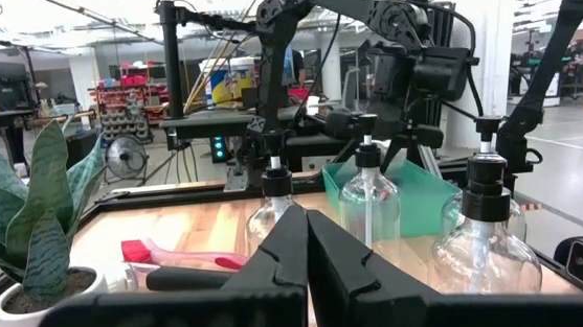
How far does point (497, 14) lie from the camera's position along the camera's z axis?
3294mm

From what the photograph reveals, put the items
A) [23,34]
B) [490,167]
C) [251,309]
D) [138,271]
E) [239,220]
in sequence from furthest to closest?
[23,34], [239,220], [138,271], [490,167], [251,309]

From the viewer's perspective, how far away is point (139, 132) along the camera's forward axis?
4.222 m

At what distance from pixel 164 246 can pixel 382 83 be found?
46.7cm

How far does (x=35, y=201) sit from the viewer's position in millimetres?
292

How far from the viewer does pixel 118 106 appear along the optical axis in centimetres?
416.7

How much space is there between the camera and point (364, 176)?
403 millimetres

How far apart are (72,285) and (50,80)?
5131 millimetres

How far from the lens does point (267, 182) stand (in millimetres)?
341

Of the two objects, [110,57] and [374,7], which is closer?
[374,7]

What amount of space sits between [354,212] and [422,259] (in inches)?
6.14

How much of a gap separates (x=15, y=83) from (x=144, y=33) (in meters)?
1.648

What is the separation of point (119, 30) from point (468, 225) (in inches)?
196.74

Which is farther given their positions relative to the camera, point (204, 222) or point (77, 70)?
point (77, 70)

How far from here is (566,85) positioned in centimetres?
455.3

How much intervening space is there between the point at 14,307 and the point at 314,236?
38.4 centimetres

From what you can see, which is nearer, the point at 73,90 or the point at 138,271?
the point at 138,271

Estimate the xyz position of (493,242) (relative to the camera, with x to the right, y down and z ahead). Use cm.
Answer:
(14.9, 5.9, 25.5)

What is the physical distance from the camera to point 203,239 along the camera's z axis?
0.611 meters

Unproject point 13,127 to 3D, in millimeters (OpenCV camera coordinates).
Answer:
(-3090, -395, 3597)

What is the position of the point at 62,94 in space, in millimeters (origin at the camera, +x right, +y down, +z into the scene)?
(-3089, -930, 4405)

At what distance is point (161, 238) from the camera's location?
2.065ft

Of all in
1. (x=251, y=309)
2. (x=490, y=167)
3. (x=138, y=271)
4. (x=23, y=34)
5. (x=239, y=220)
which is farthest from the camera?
(x=23, y=34)
